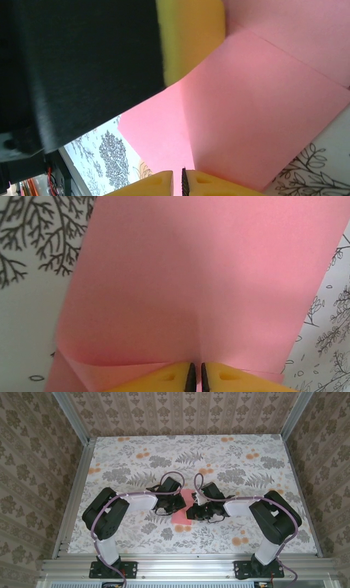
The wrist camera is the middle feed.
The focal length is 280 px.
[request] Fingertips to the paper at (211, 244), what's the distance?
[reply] 4.5 cm
